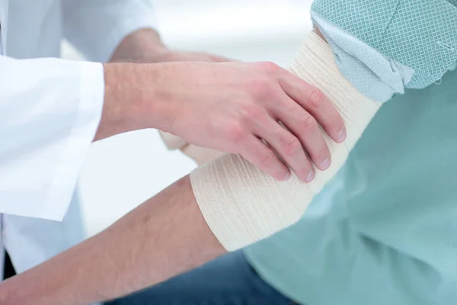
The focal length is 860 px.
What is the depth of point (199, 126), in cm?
77.2
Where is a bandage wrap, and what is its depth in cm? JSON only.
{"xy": [263, 196], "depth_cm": 81.7}
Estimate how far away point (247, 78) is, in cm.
77.3
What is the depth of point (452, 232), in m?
0.838
